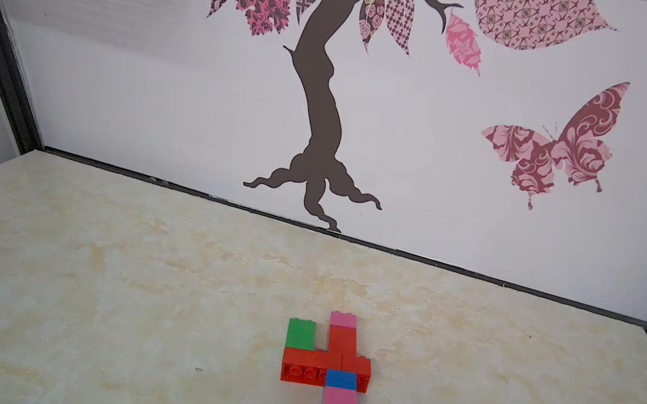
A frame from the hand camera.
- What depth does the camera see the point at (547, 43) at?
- Estimated at 473 millimeters.
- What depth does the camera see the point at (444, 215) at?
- Estimated at 603 millimeters.
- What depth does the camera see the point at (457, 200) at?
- Estimated at 587 millimeters.
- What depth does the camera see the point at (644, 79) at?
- Estimated at 461 millimeters.
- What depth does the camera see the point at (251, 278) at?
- Estimated at 512 millimeters.
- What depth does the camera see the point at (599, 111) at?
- Estimated at 488 millimeters.
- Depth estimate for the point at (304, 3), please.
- I'd say 530 millimeters.
